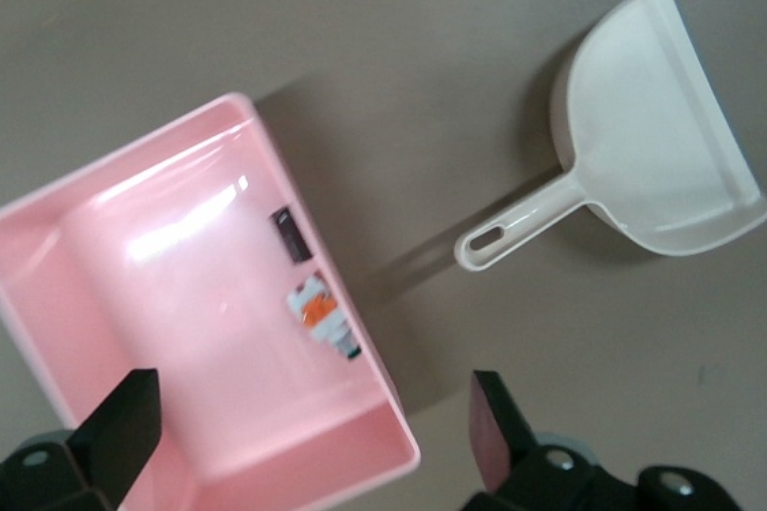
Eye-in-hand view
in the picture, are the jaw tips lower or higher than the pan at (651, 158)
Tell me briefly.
The jaw tips are lower in the picture.
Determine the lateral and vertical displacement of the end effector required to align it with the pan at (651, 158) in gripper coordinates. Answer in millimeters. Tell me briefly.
The gripper should go 289 millimeters right and 74 millimeters up.
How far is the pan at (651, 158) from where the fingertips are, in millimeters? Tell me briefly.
That's about 442 millimeters.
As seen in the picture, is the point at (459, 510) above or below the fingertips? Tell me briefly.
The point at (459, 510) appears below the fingertips in the picture.
